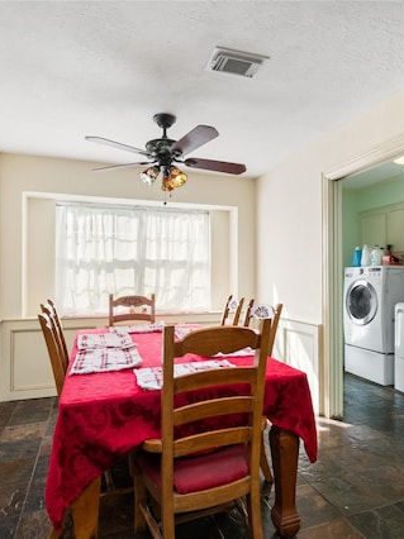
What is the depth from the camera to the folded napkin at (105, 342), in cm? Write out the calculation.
Edge pixels: (76, 342), (132, 339)
Physical size across the view ≈ 38.2 cm
Apparent size = √((132 − 76)² + (342 − 339)²) = 56 px
Focal length ≈ 360 px
Distance = focal length × physical size ÷ apparent size = 360 × 38.2 ÷ 56 = 245.6 cm
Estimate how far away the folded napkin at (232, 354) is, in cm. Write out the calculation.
Edge pixels: (215, 354), (255, 351)
Physical size across the view ≈ 22.9 cm
Apparent size = √((255 − 215)² + (354 − 351)²) = 40 px
Distance = focal length × physical size ÷ apparent size = 360 × 22.9 ÷ 40 = 206.1 cm
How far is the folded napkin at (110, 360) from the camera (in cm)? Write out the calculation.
Edge pixels: (70, 366), (142, 358)
Physical size across the view ≈ 38.2 cm
Apparent size = √((142 − 70)² + (366 − 358)²) = 72 px
Distance = focal length × physical size ÷ apparent size = 360 × 38.2 ÷ 72 = 191.0 cm
